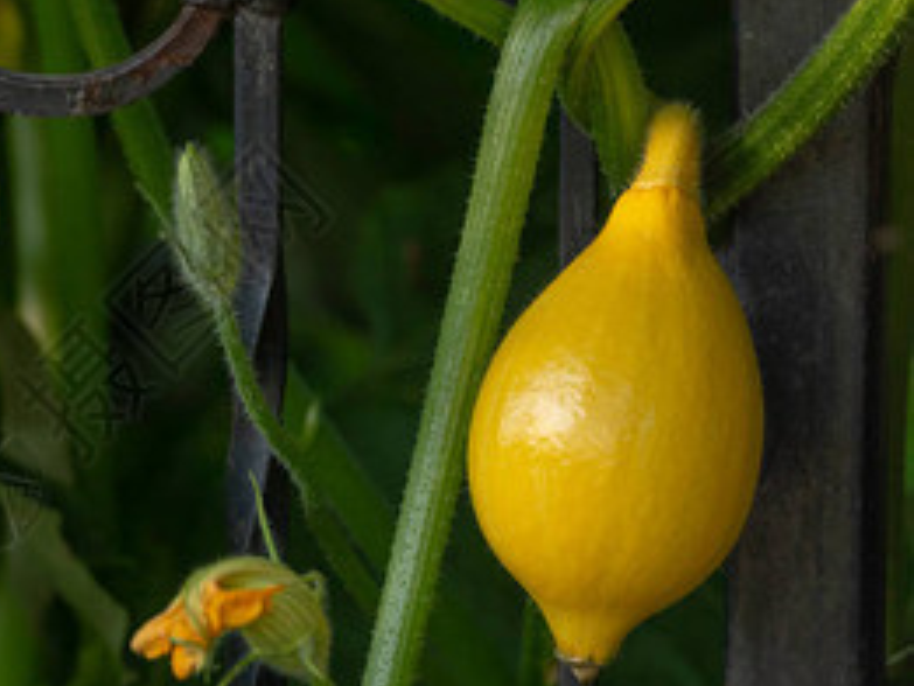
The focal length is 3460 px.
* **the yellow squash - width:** 6.5 centimetres
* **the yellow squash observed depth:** 79.4 centimetres
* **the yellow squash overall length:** 13.3 centimetres
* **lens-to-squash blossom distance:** 77.0 centimetres
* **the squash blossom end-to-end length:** 4.3 centimetres
